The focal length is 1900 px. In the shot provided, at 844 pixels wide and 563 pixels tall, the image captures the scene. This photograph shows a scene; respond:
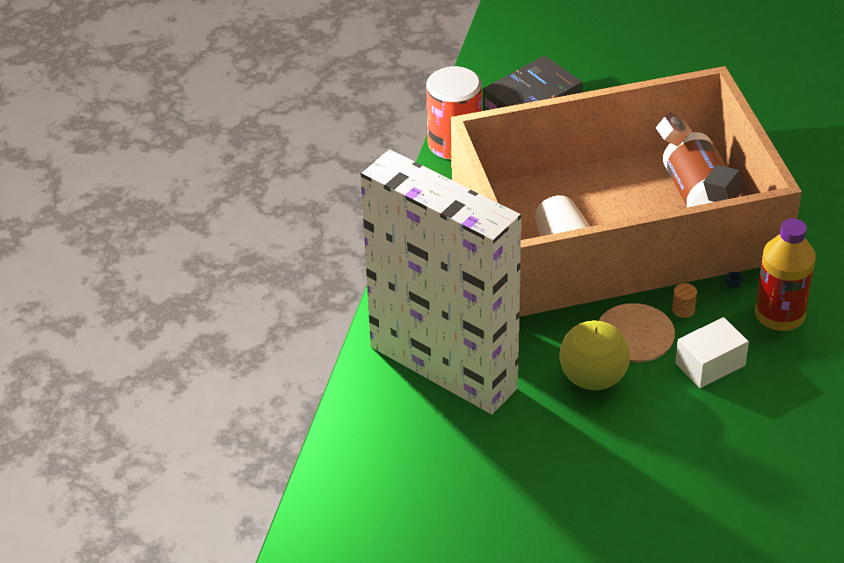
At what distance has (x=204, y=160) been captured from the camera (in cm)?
399.8

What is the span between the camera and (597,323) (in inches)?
89.11

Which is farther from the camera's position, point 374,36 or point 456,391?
point 374,36

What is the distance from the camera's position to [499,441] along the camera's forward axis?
87.93 inches

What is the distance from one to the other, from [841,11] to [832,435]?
831 mm

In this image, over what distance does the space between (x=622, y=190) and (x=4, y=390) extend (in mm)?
1492

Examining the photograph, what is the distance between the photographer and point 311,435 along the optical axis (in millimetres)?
2246

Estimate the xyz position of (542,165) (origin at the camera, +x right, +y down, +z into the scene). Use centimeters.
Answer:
(16.3, -15.6, 255.5)

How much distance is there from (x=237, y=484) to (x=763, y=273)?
134.9 centimetres

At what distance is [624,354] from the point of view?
225.0cm

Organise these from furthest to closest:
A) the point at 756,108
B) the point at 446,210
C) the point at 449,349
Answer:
1. the point at 756,108
2. the point at 449,349
3. the point at 446,210

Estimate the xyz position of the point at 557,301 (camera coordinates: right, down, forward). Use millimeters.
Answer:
(170, 25, 2376)

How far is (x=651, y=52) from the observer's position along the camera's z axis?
9.022ft

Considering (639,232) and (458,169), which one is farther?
(458,169)

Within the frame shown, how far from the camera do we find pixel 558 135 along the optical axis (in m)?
2.525

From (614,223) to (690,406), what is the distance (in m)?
0.244

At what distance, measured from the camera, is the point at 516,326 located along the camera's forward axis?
7.248 feet
